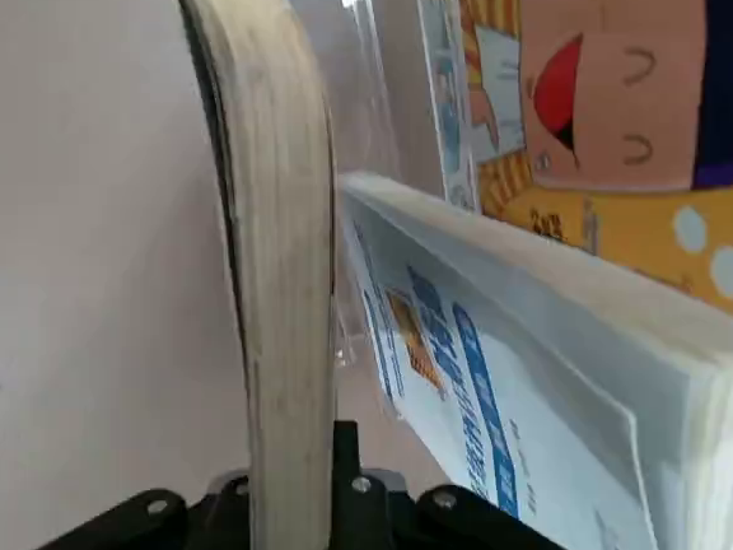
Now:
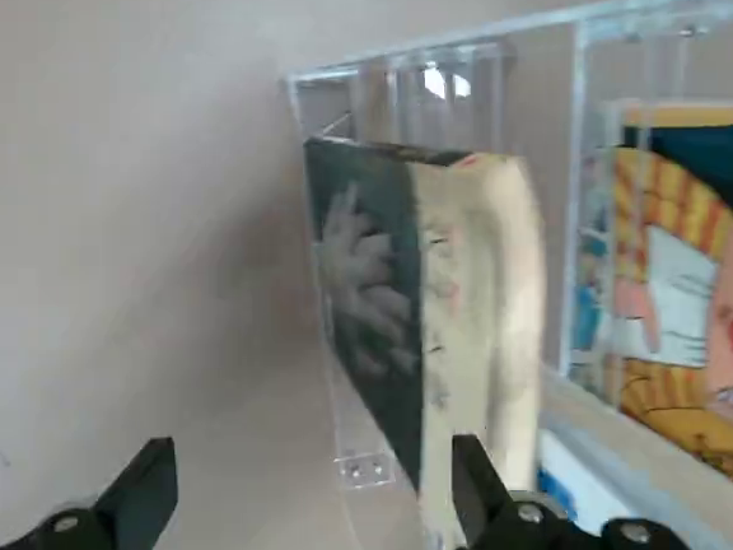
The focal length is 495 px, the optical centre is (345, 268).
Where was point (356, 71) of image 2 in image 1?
out of view
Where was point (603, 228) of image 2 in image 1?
[448, 43]
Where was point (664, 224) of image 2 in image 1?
[482, 19]
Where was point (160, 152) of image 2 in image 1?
[77, 65]
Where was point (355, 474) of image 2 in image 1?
hidden
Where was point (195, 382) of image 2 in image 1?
[156, 290]
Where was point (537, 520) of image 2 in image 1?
on the gripper
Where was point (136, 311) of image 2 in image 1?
[87, 227]
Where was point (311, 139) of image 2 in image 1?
hidden
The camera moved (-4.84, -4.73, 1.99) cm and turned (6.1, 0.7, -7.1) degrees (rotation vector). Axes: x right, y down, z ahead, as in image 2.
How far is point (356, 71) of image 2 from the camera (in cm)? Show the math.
Match in image 1: out of view, so can't triangulate
Estimated depth ≈ 32.2 cm
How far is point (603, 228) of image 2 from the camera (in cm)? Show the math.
Match in image 1: (448, 43)
Lens distortion: small
With the camera's turn undone = (448, 43) rotated by (-6.1, -0.7, 7.1) degrees = (460, 117)
Disparity in x = 460 − 603 = -143 px
Pixels from centre = 460 − 345 = 115 px
Depth = (focal length × move right − pixels from centre × move ahead) ÷ disparity = (495 × (-4.84) − 115 × 1.99) ÷ (-143) = (-2395.8 − 228.85) ÷ (-143) = -2624.65 ÷ (-143) = 18.4 cm
